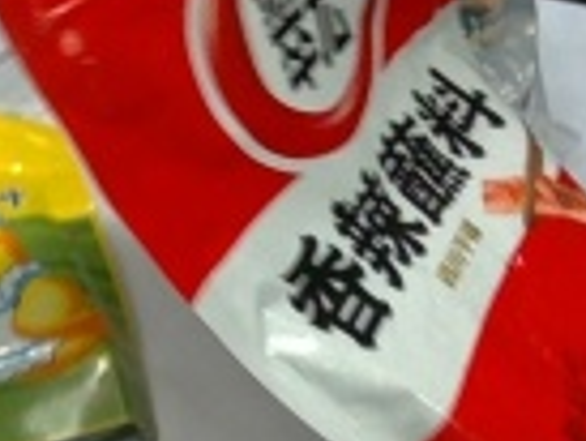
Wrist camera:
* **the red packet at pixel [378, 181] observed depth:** 23 centimetres
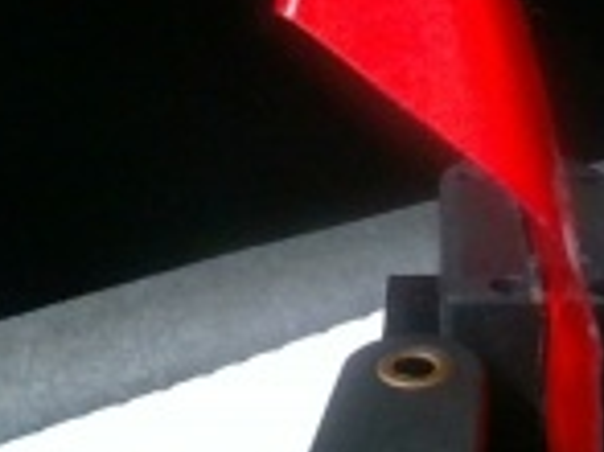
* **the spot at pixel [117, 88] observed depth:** 113 centimetres
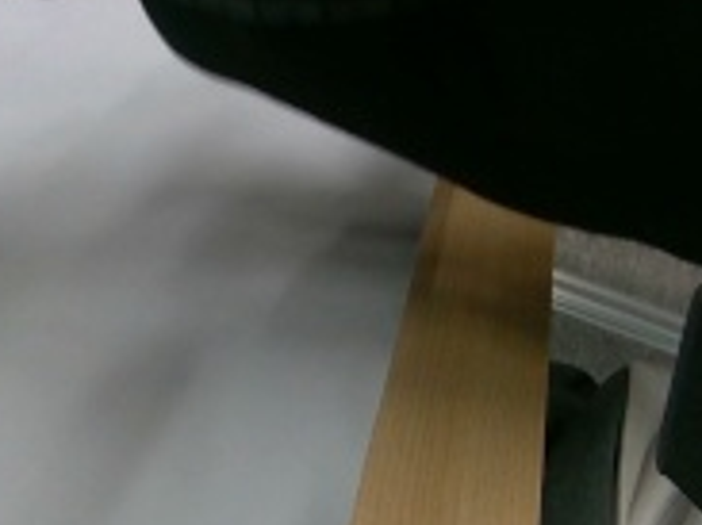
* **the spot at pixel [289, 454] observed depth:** 20 centimetres
